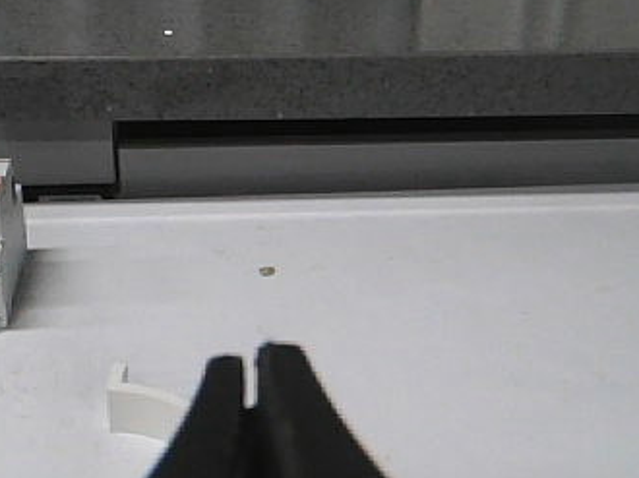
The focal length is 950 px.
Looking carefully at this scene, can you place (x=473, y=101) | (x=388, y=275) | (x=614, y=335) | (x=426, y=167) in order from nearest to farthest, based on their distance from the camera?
(x=614, y=335) < (x=388, y=275) < (x=473, y=101) < (x=426, y=167)

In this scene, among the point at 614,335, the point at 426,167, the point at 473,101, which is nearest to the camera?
the point at 614,335

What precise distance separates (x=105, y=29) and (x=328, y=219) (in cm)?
18.0

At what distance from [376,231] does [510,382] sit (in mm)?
148

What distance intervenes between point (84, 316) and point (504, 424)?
0.21m

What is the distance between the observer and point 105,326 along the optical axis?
1.531 ft

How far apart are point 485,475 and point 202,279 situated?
18.7cm

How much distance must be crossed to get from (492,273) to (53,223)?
0.830ft

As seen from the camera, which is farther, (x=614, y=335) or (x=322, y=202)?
(x=322, y=202)

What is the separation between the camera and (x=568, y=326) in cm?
48.5

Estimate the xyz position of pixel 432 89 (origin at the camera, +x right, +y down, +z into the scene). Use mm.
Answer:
(66, -88, 560)

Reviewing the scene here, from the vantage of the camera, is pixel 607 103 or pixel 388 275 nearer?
pixel 388 275

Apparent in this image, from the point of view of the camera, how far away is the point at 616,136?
615mm

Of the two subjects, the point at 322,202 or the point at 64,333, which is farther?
the point at 322,202

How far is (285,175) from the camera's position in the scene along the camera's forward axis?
23.48 inches

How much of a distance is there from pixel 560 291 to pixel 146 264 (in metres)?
0.22

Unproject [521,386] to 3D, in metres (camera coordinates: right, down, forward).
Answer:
(0.089, 0.065, 0.441)

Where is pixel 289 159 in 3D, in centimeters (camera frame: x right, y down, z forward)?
(-1.9, -4.9, 59.1)

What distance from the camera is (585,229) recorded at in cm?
57.6

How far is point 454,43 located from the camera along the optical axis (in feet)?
1.87

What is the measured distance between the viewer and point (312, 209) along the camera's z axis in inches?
22.95

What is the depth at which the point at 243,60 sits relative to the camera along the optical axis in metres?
0.54

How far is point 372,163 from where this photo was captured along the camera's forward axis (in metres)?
0.60
